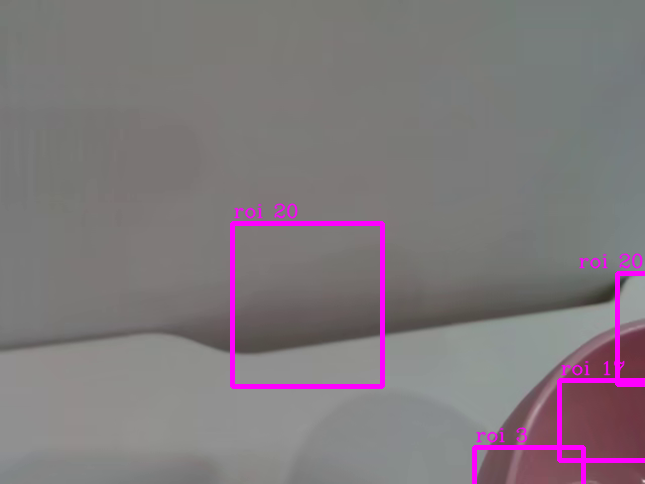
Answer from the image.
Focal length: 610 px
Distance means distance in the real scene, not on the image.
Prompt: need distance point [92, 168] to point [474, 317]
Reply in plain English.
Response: ~320 mm

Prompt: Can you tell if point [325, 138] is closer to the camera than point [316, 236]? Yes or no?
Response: yes

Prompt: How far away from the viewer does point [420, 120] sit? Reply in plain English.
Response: 303 mm.

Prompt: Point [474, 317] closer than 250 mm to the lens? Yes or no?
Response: no

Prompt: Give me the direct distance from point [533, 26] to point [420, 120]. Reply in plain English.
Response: Roughly 64 mm.

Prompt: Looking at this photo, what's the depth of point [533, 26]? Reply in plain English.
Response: Somewhere near 284 mm.

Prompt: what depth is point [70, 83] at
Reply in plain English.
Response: I'd say 228 mm.

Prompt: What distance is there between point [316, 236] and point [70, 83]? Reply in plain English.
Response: About 156 mm apart.

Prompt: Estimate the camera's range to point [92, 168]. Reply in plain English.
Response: About 259 mm.

